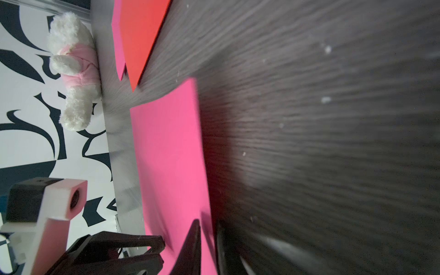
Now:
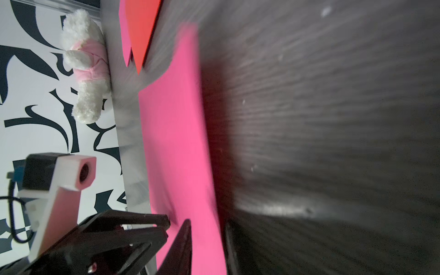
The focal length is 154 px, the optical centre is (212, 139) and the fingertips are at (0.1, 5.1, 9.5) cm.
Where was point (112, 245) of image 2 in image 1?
out of view
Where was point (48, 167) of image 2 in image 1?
[35, 198]
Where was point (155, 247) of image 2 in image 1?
[150, 273]
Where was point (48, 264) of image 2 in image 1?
out of view
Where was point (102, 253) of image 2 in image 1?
out of view
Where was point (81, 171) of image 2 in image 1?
[72, 199]
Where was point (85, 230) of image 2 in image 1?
[76, 261]
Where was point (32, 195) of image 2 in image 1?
[18, 228]
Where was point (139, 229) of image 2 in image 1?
[134, 257]
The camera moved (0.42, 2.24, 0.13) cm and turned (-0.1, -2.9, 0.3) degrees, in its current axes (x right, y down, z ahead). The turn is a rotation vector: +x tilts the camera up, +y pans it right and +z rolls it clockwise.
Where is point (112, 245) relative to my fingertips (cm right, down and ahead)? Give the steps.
In image 1: out of view, so can't triangulate
Estimated depth ~ 13.7 cm
Right of the camera ~ -8.9 cm
Down from the camera ~ 8.9 cm
From the fingertips = (right, down, depth) - fingertips = (-8.9, 8.9, 13.7) - (0.1, 5.1, 9.5) = (-9.0, 3.8, 4.2) cm
Would the fingertips close on that exact spot? no
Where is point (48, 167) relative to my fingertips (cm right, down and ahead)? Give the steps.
In image 1: (35, 198)
Lens distortion: small, but non-square pixels can throw off triangulation
Estimated depth ~ 14.3 cm
Right of the camera = (x - centre x) * depth / focal length = (48 - 212) * 14.3 / 154 = -15.2 cm
Down from the camera = (y - centre y) * depth / focal length = (167 - 139) * 14.3 / 154 = 2.6 cm
From the fingertips = (right, down, depth) - fingertips = (-15.2, 2.6, 14.3) - (0.1, 5.1, 9.5) = (-15.3, -2.5, 4.8) cm
Would the fingertips close on that exact spot? no
